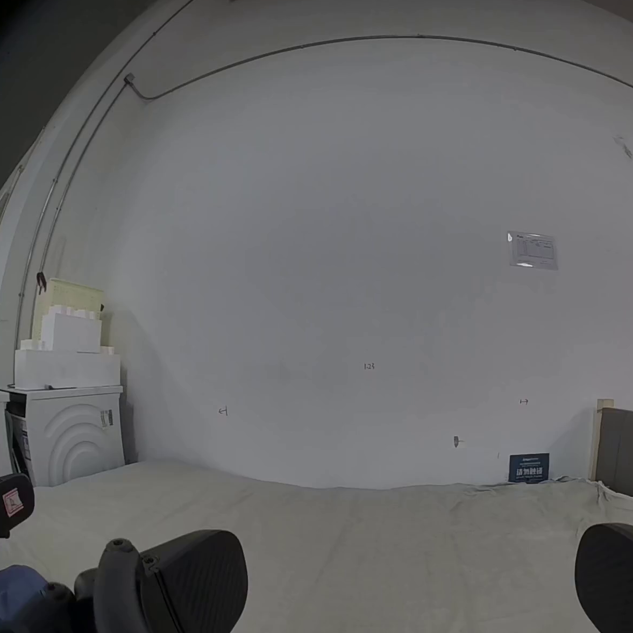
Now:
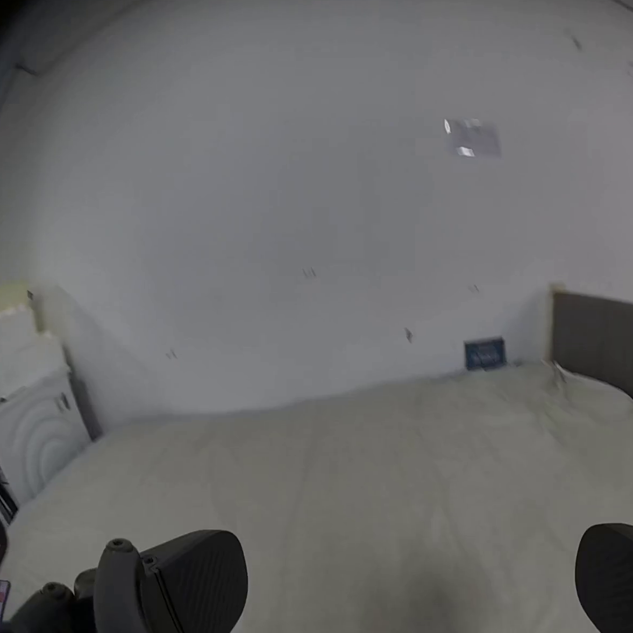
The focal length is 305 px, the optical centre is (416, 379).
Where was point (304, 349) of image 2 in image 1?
[351, 438]
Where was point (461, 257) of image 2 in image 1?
[515, 370]
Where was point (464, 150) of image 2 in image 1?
[523, 264]
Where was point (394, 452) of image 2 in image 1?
[424, 552]
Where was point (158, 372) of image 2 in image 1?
[206, 424]
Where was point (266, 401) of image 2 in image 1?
[305, 479]
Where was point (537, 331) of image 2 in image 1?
[583, 448]
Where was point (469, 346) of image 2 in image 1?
[514, 458]
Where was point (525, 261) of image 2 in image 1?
[576, 377]
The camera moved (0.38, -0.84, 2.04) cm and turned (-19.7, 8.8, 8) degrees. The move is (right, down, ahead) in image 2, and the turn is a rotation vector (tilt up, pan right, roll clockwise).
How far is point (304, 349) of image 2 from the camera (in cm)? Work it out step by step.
Match in image 1: (351, 438)
Lens distortion: small
Without the rotation = (351, 438) rotated by (19.7, -8.8, -8) degrees = (303, 345)
Disparity in y = 345 - 349 = -4 px, too small to triangulate
Depth by eye ~ 110.1 cm
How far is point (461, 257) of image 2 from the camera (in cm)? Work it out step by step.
Match in image 1: (515, 370)
Lens distortion: too large to triangulate
Depth by eye ~ 111.1 cm
